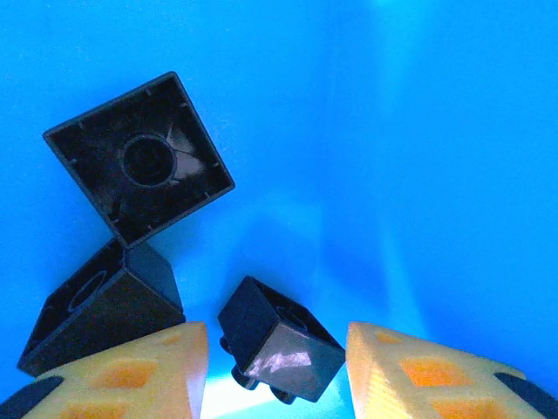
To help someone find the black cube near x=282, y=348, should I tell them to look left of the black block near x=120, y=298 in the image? no
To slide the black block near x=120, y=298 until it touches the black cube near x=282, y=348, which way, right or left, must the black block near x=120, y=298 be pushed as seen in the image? right
